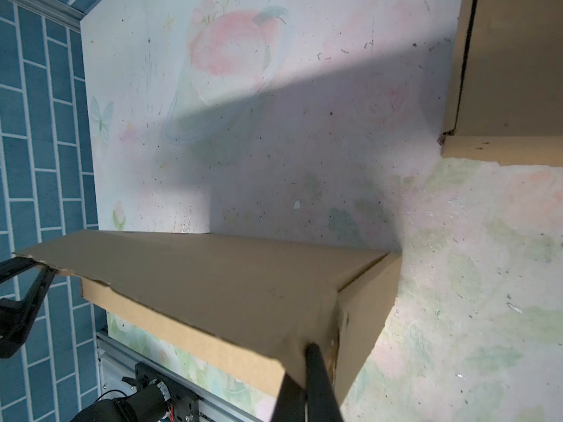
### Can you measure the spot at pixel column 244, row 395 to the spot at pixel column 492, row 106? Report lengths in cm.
45.2 cm

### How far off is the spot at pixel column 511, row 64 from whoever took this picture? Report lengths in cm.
14.4 cm

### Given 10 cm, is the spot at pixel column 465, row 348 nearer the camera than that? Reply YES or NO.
NO

